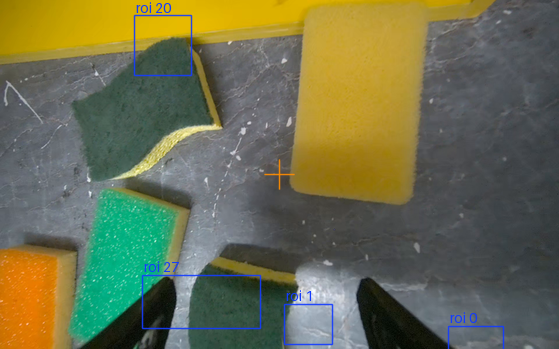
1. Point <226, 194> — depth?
15.7 cm
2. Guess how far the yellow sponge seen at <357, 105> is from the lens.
11.7 cm
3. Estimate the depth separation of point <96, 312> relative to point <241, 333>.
2.6 cm
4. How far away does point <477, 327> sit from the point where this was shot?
12.3 cm
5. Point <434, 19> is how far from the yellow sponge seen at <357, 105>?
8.5 cm
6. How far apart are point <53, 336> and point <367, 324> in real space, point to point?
25.1 cm
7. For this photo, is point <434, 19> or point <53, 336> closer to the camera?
point <434, 19>
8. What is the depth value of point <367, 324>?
8.9 cm
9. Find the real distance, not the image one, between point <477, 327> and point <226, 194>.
18.5 cm
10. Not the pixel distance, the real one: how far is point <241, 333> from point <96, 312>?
11.9 cm
